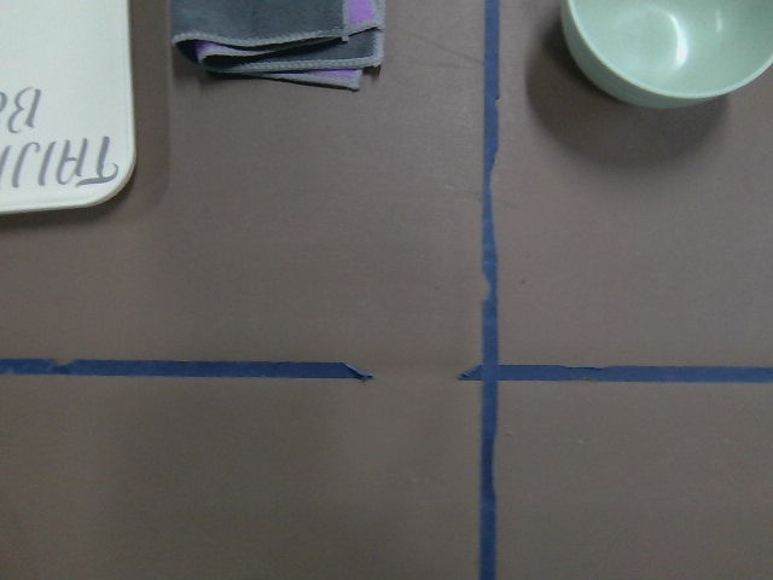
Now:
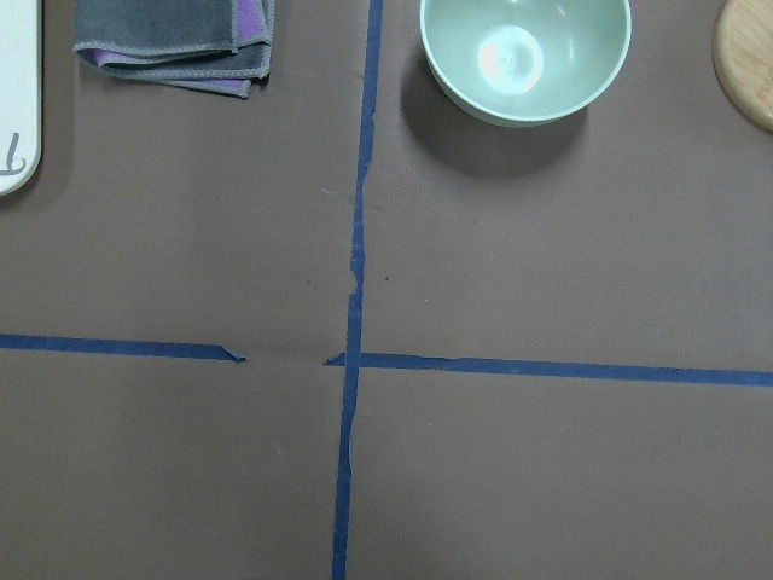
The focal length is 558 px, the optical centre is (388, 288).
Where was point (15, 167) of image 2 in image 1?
[106, 174]
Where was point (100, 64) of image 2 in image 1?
[201, 57]
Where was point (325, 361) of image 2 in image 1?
[460, 376]
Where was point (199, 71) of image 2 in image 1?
[307, 62]
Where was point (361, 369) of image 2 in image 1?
[500, 383]
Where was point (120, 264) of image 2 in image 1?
[228, 275]
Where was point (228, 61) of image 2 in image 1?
[338, 49]
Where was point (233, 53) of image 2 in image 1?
[344, 41]
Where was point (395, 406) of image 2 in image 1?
[540, 423]
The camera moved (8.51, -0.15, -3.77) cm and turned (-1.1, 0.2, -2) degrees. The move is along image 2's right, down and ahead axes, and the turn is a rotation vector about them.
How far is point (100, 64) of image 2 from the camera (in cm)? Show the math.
Match in image 1: (201, 57)
Lens distortion: small
Without the rotation = (201, 57) rotated by (1.1, -0.2, 2) degrees = (206, 38)
Parallax in x = 206 - 100 = 106 px
Pixels from centre = 206 - 388 = -182 px
Depth = (focal length · move right - pixels from centre · move ahead) / parallax = (558 · 8.51 - (-182) · (-3.77)) / 106 = (4748.58 - 686.14) / 106 = 4062.44 / 106 = 38.3 cm
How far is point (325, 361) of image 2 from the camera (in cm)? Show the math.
Match in image 1: (460, 376)
Lens distortion: small
Without the rotation = (460, 376) rotated by (1.1, -0.2, 2) degrees = (455, 367)
Parallax in x = 455 - 325 = 130 px
Pixels from centre = 455 - 388 = 67 px
Depth = (focal length · move right - pixels from centre · move ahead) / parallax = (558 · 8.51 - 67 · (-3.77)) / 130 = (4748.58 - (-252.59)) / 130 = 5001.17 / 130 = 38.5 cm
